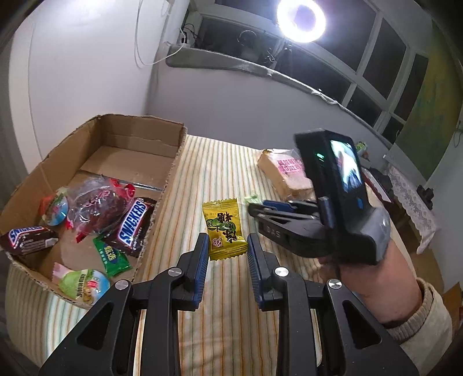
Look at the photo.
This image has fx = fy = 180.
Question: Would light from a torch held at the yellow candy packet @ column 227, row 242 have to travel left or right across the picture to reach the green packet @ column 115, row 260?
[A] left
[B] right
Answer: A

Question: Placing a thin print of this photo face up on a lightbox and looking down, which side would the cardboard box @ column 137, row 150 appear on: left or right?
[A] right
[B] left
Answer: B

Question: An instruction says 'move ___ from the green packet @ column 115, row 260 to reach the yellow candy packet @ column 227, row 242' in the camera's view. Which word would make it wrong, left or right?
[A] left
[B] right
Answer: A

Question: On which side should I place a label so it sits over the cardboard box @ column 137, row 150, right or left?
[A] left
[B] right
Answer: A

